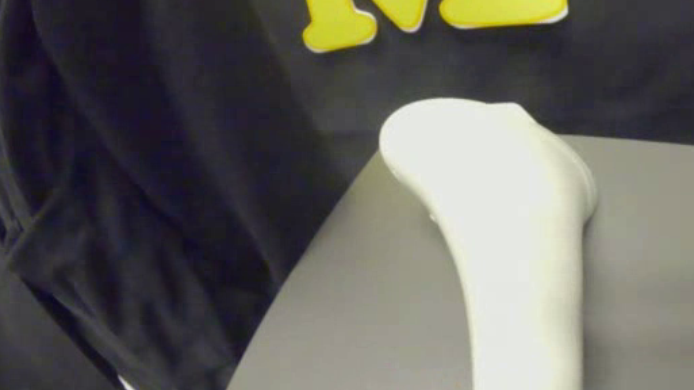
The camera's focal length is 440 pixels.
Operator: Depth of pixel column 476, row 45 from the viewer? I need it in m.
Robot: 0.575m
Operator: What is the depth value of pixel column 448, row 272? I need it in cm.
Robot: 20.2cm
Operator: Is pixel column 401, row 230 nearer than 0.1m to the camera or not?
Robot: No
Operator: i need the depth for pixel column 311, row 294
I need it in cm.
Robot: 23.3cm
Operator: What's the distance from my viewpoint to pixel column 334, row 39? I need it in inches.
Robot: 26.7in
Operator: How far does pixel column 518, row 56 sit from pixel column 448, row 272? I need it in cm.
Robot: 48.4cm
